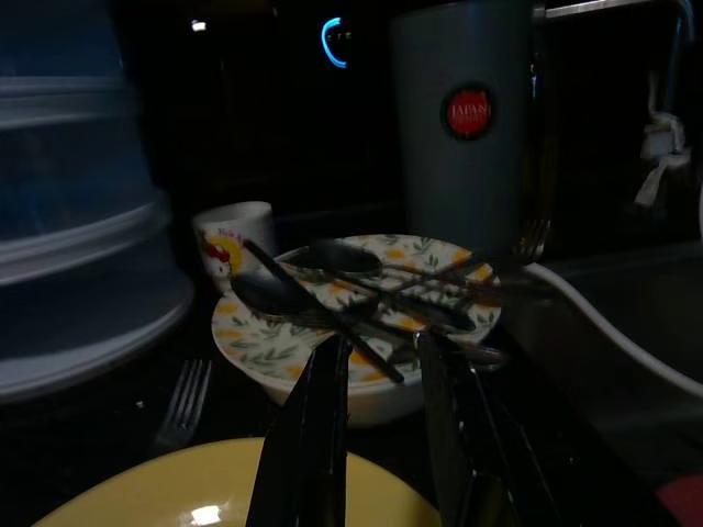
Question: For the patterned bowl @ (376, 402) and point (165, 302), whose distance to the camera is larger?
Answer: Point (165, 302) lies farther out.

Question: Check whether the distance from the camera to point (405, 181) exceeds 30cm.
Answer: yes

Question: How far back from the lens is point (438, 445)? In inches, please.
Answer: Approximately 3.4in.

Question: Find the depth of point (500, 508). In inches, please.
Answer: The depth is 2.5in.

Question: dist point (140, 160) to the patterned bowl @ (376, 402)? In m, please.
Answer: Around 0.354m, point to point.

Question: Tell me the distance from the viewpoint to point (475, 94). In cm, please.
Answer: It's roughly 36.8cm from the lens.

